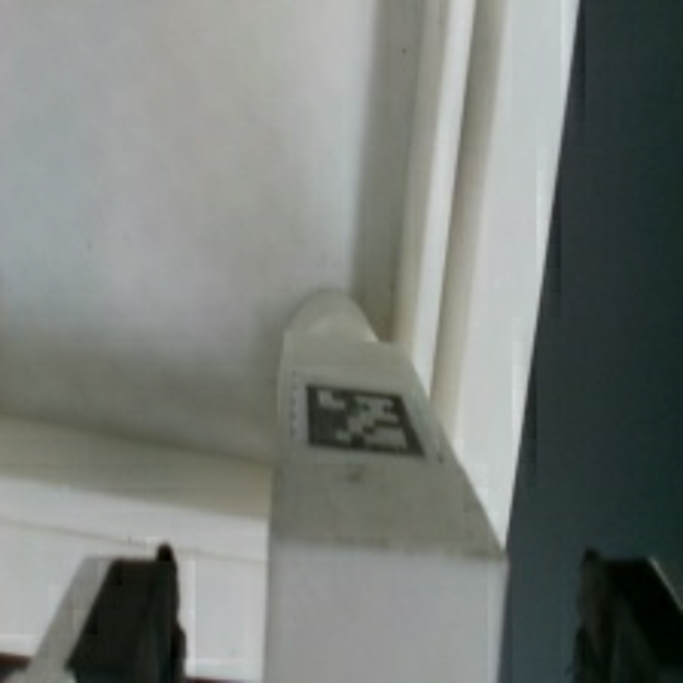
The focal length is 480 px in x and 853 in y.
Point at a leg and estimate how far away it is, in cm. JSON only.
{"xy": [361, 428], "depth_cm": 8.7}
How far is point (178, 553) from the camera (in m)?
0.13
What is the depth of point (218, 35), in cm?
14.0
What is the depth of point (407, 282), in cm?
14.7
